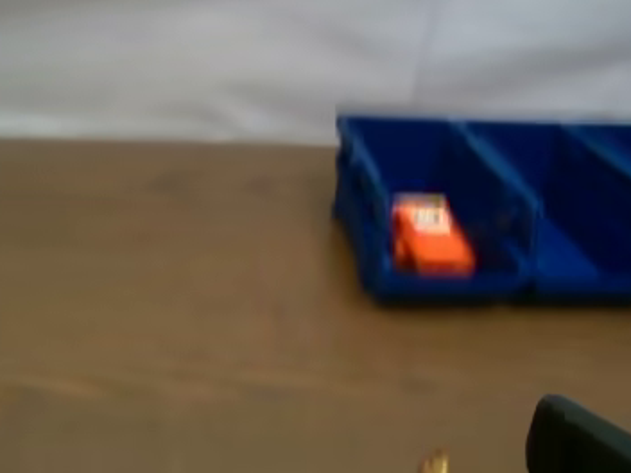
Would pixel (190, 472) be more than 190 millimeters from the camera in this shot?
yes
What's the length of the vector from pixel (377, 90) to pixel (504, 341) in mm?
299 millimeters
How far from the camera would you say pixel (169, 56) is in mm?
542 millimeters
